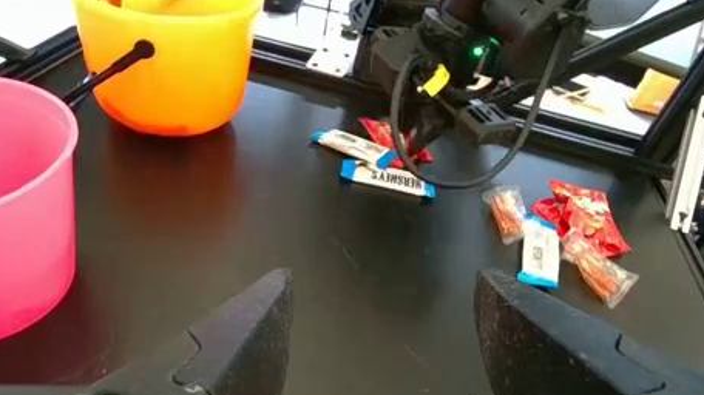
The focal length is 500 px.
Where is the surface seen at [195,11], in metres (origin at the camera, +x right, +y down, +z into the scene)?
(-0.172, -0.204, 0.540)

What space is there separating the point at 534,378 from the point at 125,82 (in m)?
0.438

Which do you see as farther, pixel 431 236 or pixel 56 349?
pixel 431 236

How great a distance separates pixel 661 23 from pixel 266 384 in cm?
59.0

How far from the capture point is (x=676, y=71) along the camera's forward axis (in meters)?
0.771

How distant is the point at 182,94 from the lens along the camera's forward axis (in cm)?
44.4

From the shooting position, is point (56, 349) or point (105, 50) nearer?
point (56, 349)

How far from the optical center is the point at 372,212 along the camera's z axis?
0.469m

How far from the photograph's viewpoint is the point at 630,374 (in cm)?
6.3

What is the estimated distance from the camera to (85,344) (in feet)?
1.004

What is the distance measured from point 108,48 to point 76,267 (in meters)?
0.187

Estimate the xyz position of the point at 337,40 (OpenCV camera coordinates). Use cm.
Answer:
(-2.2, -21.9, 70.4)

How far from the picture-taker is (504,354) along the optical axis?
0.091 meters

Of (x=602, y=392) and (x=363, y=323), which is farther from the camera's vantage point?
(x=363, y=323)

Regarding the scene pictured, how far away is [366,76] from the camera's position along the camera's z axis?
633 mm

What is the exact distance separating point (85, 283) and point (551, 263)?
14.85 inches

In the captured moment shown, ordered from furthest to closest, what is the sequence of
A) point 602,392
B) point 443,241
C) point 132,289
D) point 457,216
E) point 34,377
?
point 457,216 > point 443,241 > point 132,289 > point 34,377 > point 602,392

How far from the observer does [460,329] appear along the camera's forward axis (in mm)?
381

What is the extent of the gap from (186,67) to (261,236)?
0.160 m

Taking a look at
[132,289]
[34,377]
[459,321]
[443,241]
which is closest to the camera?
[34,377]

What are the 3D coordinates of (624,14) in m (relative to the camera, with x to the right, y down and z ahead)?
(0.489, -0.330, 0.931)

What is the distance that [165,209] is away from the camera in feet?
1.363

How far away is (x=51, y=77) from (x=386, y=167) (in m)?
0.384
